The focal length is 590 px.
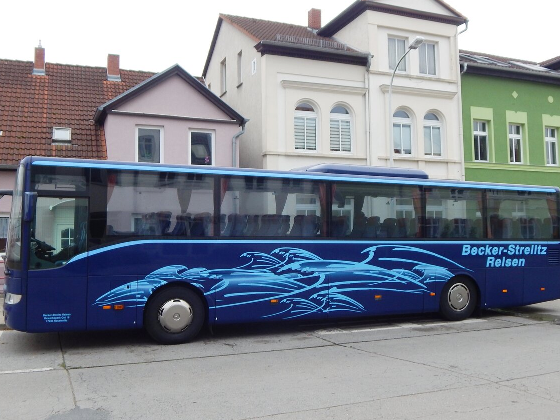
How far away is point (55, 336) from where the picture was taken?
10260 mm

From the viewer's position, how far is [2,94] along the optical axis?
62.0ft

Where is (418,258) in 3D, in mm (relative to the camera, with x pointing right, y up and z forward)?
(2770, -980, 11735)

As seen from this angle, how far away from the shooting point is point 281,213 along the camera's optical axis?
1034 centimetres

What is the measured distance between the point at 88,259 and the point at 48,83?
526 inches

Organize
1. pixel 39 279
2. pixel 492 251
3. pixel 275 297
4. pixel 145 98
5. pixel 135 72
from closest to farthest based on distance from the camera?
pixel 39 279 → pixel 275 297 → pixel 492 251 → pixel 145 98 → pixel 135 72

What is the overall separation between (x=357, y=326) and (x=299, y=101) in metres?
10.5

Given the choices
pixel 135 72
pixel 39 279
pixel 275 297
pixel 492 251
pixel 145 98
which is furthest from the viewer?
pixel 135 72

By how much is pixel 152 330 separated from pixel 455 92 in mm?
17033

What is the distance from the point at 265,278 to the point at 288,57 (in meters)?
11.7

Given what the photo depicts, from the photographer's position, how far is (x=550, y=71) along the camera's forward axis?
87.0ft

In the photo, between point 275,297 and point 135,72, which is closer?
point 275,297

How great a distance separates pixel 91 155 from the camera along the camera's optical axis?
690 inches

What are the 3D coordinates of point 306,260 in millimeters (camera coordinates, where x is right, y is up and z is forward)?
(475, -906, 10511)

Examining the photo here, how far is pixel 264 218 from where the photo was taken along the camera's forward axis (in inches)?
400

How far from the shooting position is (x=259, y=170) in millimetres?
10076

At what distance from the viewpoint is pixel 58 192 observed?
29.1 ft

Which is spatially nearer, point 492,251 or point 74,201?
point 74,201

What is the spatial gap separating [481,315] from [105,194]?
867 centimetres

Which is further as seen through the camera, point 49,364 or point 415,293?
point 415,293

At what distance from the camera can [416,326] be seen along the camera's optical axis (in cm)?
1170

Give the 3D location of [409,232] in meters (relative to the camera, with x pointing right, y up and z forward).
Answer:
(2.57, -0.45, 11.62)

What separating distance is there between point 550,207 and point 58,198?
10.7m
